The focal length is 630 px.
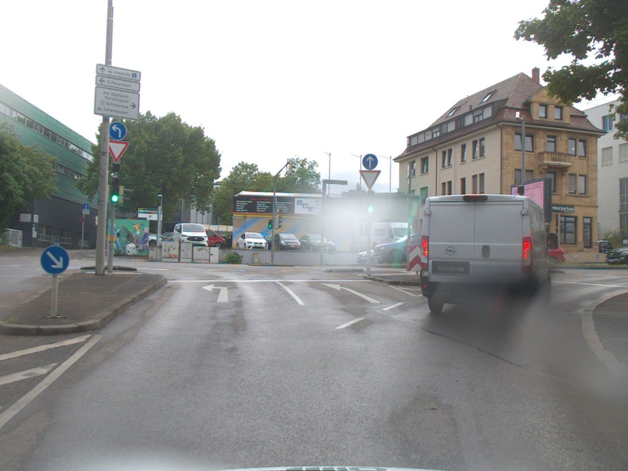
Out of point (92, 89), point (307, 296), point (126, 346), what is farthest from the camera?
point (92, 89)

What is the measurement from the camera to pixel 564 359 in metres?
7.89

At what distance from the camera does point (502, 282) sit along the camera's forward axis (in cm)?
1115

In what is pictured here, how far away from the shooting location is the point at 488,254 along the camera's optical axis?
11.2 m

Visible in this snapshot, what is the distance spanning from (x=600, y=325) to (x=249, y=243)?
38583 millimetres

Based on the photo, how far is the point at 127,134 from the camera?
21.5 meters

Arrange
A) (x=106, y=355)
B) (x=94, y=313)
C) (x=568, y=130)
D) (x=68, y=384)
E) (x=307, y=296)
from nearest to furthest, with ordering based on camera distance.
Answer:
1. (x=68, y=384)
2. (x=106, y=355)
3. (x=94, y=313)
4. (x=307, y=296)
5. (x=568, y=130)

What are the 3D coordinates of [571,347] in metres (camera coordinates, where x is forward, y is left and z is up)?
(8.65, -3.49, -1.45)

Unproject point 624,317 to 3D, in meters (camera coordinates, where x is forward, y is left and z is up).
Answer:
(10.97, -5.33, -1.34)

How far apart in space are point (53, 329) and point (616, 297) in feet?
40.6

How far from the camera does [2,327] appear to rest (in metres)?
8.49

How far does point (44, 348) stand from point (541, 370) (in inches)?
232

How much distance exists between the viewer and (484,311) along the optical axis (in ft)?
37.1

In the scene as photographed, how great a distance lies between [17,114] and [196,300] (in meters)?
67.5

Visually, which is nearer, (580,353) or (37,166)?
(580,353)

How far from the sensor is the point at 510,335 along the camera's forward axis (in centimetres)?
965

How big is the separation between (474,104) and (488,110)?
7827 mm

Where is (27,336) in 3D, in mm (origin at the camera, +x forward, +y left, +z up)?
(8294, 3772, -1269)

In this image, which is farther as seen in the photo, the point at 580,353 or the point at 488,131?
the point at 488,131

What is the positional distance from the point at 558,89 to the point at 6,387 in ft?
43.2

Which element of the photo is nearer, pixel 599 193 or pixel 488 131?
pixel 488 131

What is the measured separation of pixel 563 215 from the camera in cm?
6147

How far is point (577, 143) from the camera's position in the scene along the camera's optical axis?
5796cm
